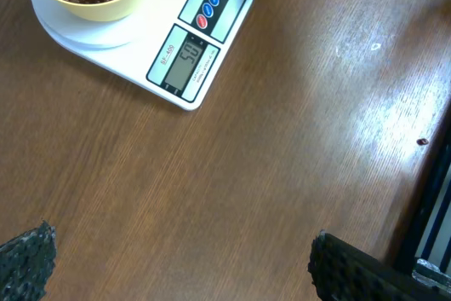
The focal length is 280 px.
**Question:** Which way, and how far, should the hand shift sideways to be centered on the bowl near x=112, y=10? In cm, please. Reply in plain English.
**Answer:** 7 cm left.

**Question:** Do I correct left or right to get aligned with the scale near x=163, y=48? Reply in plain English.
**Answer:** Confirmed: left.

**Question:** How far past the fingertips, in the pointing direction, is the scale? In cm, please. Reply in plain English.
**Answer:** Still 23 cm.

